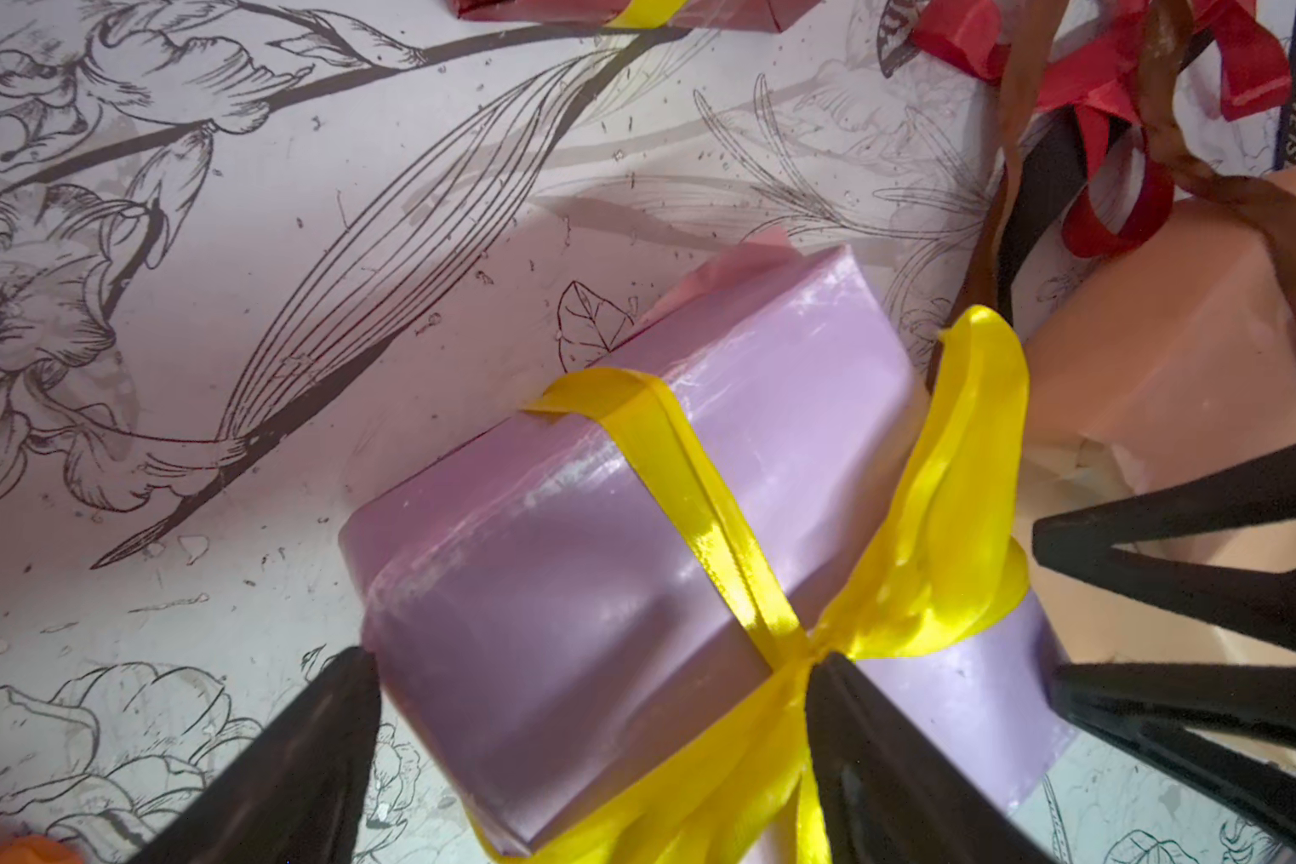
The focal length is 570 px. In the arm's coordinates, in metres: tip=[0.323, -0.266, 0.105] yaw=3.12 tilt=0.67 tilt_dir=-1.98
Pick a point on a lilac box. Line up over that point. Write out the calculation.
Lilac box: pixel (559, 643)
Where the gripper would land: (578, 657)
Gap right in the picture ≈ -0.003 m
Gap up in the picture ≈ 0.002 m
Picture right, in the arm's axes = (cos(yaw), sin(yaw)) = (cos(3.12), sin(3.12)) = (-1.000, 0.022)
Picture up, in the arm's axes = (-sin(yaw), cos(yaw)) = (-0.022, -1.000)
Move = gap right × picture right + gap up × picture up = -0.003 × (-1.000, 0.022) + 0.002 × (-0.022, -1.000) = (0.003, -0.002) m
Target = tip + move = (0.323, -0.266) + (0.003, -0.002) = (0.326, -0.268) m
Length of the move = √(0.003² + (-0.002)²) = 0.004 m
Already lined up (within 0.02 m)? 0.004 < 0.02, so yes
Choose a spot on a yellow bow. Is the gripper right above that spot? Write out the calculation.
Yellow bow: pixel (939, 576)
Where the gripper would land: (578, 657)
Gap right in the picture ≈ 0.078 m
Gap up in the picture ≈ 0.010 m
Picture right, in the arm's axes = (cos(yaw), sin(yaw)) = (cos(3.12), sin(3.12)) = (-1.000, 0.022)
Picture up, in the arm's axes = (-sin(yaw), cos(yaw)) = (-0.022, -1.000)
Move = gap right × picture right + gap up × picture up = 0.078 × (-1.000, 0.022) + 0.010 × (-0.022, -1.000) = (-0.078, -0.008) m
Target = tip + move = (0.323, -0.266) + (-0.078, -0.008) = (0.245, -0.274) m
Length of the move = √((-0.078)² + (-0.008)²) = 0.078 m
Lined up (within 0.02 m)? 0.078 ≥ 0.02, so no
